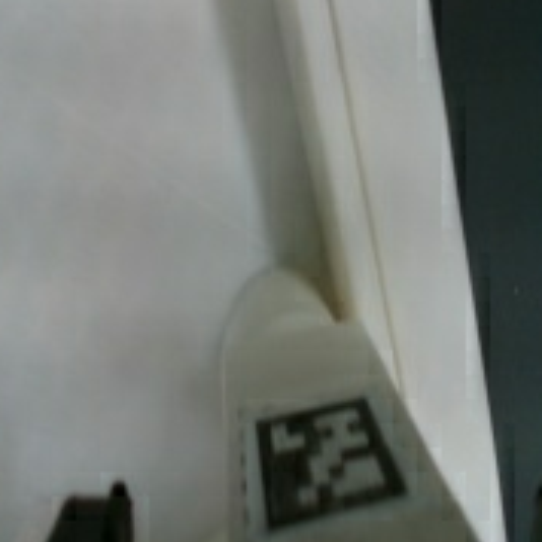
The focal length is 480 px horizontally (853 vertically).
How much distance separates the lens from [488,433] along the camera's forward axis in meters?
0.119

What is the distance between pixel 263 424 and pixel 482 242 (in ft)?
0.293

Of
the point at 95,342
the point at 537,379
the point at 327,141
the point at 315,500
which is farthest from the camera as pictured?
the point at 537,379

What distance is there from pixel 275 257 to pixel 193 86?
3.3cm

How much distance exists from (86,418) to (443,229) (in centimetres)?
9.4

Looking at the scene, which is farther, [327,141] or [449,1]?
[449,1]

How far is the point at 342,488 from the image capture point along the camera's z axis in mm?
71

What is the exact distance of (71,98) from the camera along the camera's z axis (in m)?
0.119

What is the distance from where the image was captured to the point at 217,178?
0.126m

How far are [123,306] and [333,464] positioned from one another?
0.234 feet

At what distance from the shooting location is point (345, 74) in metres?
0.102

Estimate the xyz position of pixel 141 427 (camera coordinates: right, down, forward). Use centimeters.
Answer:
(-3.5, 2.4, 13.1)

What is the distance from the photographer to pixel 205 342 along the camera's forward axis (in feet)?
0.428

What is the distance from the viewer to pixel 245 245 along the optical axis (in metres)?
0.129

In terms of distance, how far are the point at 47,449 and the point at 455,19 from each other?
12.8 cm

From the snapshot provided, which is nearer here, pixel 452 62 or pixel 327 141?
pixel 327 141

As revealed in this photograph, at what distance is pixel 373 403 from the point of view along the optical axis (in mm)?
84

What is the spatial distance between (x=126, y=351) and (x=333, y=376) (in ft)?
0.202

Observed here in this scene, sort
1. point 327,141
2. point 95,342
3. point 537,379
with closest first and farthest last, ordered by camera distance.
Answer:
point 327,141 < point 95,342 < point 537,379

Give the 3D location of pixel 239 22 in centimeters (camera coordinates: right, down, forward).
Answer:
(-0.8, -3.5, 12.1)

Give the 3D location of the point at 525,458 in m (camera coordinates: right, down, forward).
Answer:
(0.084, 0.035, 0.155)

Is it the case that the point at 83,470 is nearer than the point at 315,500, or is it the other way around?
the point at 315,500

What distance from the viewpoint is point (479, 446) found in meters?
0.119
